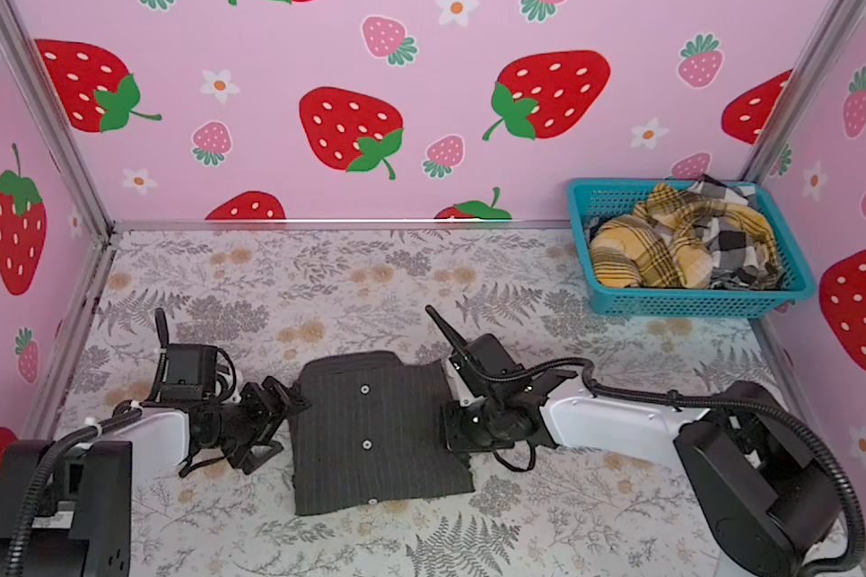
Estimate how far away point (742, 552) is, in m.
0.508
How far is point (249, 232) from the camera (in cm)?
122.2
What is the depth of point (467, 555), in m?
0.858
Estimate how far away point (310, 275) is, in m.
1.161
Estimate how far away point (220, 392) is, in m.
0.862
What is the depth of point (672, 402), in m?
0.571
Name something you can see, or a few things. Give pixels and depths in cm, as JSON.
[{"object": "yellow plaid shirt", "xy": [666, 240], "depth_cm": 108.1}, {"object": "teal plastic basket", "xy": [592, 200], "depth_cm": 117.9}]
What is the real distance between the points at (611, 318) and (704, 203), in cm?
25.3
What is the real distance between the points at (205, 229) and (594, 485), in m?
0.809
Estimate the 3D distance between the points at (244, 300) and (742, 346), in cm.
82.8
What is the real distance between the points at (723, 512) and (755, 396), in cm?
9.6
